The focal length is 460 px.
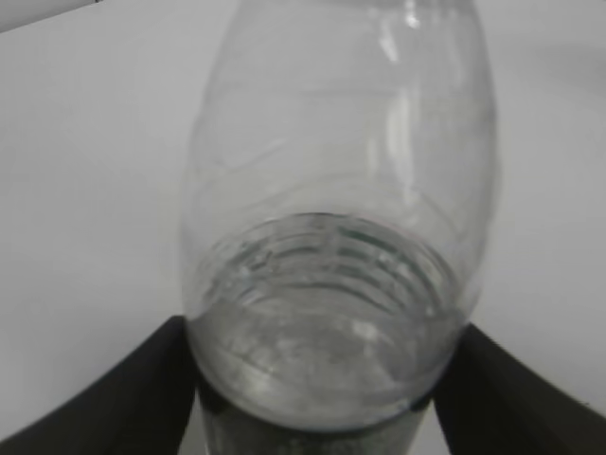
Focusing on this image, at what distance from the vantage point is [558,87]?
15.52 inches

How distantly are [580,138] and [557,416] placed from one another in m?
0.315

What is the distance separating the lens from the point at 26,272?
195 millimetres

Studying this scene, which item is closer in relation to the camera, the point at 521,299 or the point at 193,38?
the point at 521,299

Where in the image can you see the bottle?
(341, 238)

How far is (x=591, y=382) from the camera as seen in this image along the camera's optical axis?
0.593ft

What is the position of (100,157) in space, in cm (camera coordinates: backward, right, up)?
(-25.9, -11.4, 3.1)

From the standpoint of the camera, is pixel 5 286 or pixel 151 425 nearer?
pixel 151 425

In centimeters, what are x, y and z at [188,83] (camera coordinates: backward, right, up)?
(-33.2, -8.3, 9.3)

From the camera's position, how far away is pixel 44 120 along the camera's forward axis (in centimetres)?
27.8

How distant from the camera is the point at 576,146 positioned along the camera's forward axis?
325 mm

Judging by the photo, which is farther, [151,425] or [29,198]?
[29,198]

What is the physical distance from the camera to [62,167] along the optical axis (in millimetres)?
249

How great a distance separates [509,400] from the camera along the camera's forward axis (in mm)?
79

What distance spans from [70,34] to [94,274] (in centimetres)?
24.9

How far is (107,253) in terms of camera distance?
0.211 meters

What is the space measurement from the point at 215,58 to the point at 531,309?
0.927ft

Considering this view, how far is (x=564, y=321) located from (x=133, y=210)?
0.205 m
